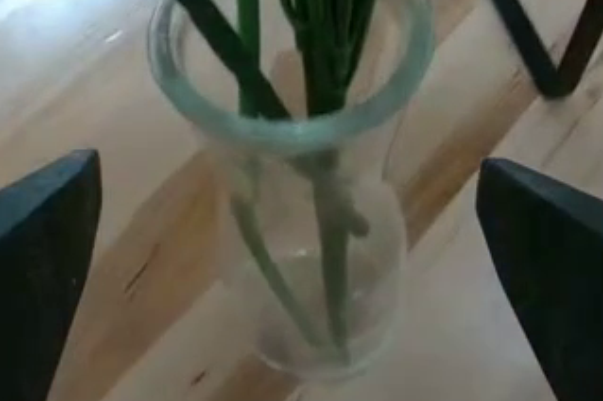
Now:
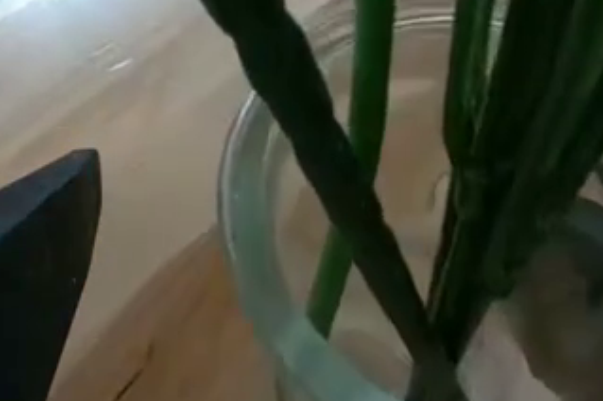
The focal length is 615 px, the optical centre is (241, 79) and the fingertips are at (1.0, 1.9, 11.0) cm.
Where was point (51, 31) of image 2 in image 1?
[55, 15]
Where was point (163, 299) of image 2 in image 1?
[163, 208]
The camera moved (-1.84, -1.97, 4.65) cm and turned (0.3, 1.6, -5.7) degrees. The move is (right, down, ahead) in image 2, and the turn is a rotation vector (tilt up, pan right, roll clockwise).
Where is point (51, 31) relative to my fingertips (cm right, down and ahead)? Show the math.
Same point in image 1: (55, 15)
Lens distortion: small
Without the rotation = (55, 15) rotated by (-0.3, -1.6, 5.7) degrees = (43, -1)
Parallax in y = -1 - 31 = -32 px
Pixels from centre = -1 - 79 = -80 px
Depth = (focal length * move down - pixels from centre * move ahead) / parallax = (615 * (-1.97) - (-80) * 4.65) / (-32) = (-1211.55 - (-372)) / (-32) = -839.55 / (-32) = 26.2 cm
Right of the camera = (x - centre x) * depth / focal length = (51 - 241) * 26.2 / 615 = -8.1 cm
Down from the camera = (y - centre y) * depth / focal length = (31 - 79) * 26.2 / 615 = -2.0 cm
Offset = (right, down, depth) - fingertips = (-8.1, -2.0, 26.2) - (1.0, 1.9, 11.0) = (-9.1, -3.9, 15.2) cm
Would closing now pinch that exact spot? no
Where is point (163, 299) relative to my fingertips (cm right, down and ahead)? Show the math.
Same point in image 1: (163, 208)
Lens distortion: small
Without the rotation = (163, 208) rotated by (-0.3, -1.6, 5.7) degrees = (133, 203)
Parallax in y = 203 - 299 = -96 px
Pixels from centre = 203 - 79 = 124 px
Depth = (focal length * move down - pixels from centre * move ahead) / parallax = (615 * (-1.97) - 124 * 4.65) / (-96) = (-1211.55 - 576.6) / (-96) = -1788.15 / (-96) = 18.6 cm
Right of the camera = (x - centre x) * depth / focal length = (163 - 241) * 18.6 / 615 = -2.4 cm
Down from the camera = (y - centre y) * depth / focal length = (299 - 79) * 18.6 / 615 = 6.7 cm
Offset = (right, down, depth) - fingertips = (-2.4, 6.7, 18.6) - (1.0, 1.9, 11.0) = (-3.4, 4.8, 7.6) cm
Would closing now pinch that exact spot? no
